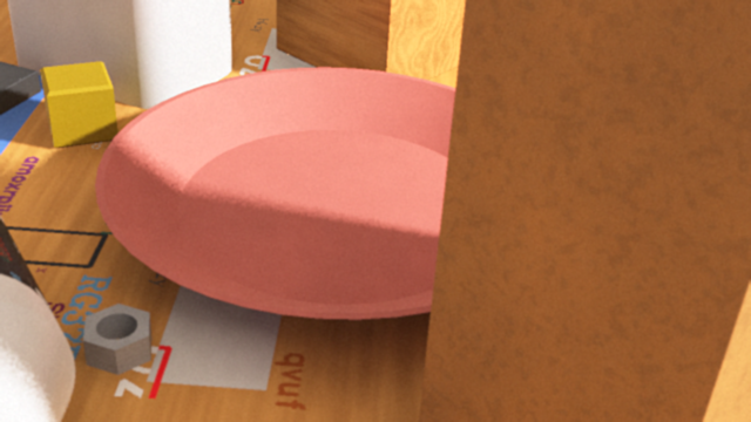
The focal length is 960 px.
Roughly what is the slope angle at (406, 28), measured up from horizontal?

90°

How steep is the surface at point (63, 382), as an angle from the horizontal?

88°

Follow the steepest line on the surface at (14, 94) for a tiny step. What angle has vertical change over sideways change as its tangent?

90°

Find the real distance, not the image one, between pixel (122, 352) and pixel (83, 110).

14 centimetres

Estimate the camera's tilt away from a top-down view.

57°

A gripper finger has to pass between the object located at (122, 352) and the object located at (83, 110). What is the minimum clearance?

12 centimetres

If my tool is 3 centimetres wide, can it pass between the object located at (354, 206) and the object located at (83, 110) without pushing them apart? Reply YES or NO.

NO

